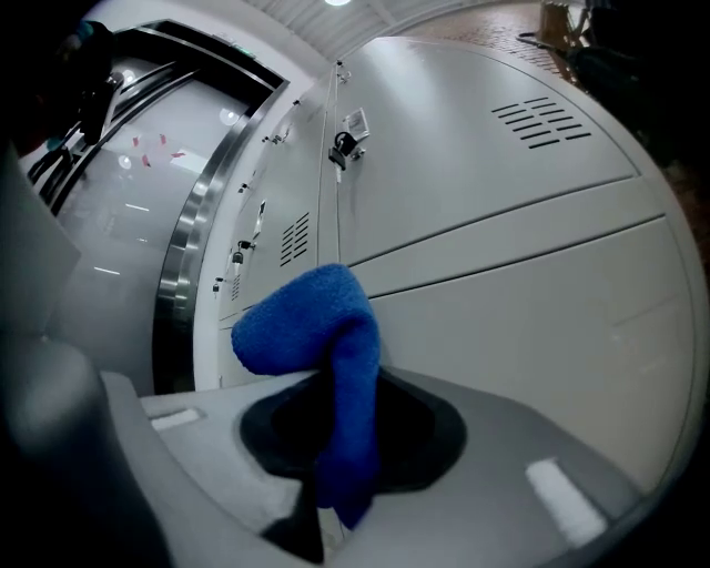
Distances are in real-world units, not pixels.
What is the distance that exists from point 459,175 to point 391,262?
0.270ft

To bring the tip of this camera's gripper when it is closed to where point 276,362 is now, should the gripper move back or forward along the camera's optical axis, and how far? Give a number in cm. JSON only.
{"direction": "back", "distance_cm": 2.5}

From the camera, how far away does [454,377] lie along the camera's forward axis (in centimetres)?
7.9

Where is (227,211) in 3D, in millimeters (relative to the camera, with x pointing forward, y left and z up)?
(619, 582, 328)

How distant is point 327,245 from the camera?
169 millimetres

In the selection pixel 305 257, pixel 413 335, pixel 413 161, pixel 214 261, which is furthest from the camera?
pixel 214 261

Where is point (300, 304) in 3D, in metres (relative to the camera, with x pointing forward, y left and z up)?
(0.092, 0.032, -0.012)

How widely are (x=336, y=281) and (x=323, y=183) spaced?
17.4 cm

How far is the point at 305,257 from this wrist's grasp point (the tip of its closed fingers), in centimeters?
12.9

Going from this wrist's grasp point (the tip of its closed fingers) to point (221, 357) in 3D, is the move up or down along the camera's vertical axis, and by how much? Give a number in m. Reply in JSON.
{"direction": "down", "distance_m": 0.177}

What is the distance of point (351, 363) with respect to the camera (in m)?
0.086

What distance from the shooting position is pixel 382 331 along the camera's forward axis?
0.373 ft

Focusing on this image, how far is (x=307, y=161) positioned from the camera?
26.2 centimetres

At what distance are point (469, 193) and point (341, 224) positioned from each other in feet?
0.380

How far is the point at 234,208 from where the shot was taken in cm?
64.2

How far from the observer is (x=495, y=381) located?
0.215ft

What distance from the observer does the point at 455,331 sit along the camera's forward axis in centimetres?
8.5

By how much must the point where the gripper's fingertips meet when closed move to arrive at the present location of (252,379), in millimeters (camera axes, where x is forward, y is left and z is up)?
(133, 173, -114)

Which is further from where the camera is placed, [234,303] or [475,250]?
[234,303]

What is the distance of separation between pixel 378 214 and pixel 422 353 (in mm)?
111

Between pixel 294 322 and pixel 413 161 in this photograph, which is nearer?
pixel 294 322

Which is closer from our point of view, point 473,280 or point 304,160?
point 473,280

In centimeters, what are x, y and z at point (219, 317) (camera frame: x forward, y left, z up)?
(49.2, 48.6, -12.2)

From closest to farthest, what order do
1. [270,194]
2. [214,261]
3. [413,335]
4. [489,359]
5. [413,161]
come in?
[489,359], [413,335], [413,161], [270,194], [214,261]

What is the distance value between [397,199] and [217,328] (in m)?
0.673

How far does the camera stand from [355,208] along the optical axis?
0.155m

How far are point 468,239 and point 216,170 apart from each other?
1073 millimetres
